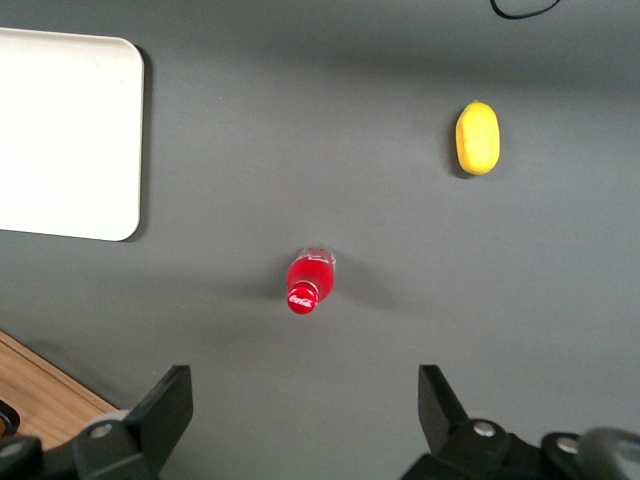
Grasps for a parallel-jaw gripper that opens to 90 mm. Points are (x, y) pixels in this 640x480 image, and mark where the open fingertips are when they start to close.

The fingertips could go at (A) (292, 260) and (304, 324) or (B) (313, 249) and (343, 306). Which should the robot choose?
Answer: A

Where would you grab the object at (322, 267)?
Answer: [[279, 277], [331, 293]]

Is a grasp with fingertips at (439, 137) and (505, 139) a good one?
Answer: Yes

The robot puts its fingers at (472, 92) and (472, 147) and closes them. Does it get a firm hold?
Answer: No

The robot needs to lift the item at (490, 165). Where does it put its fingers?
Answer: [[442, 145], [503, 139]]

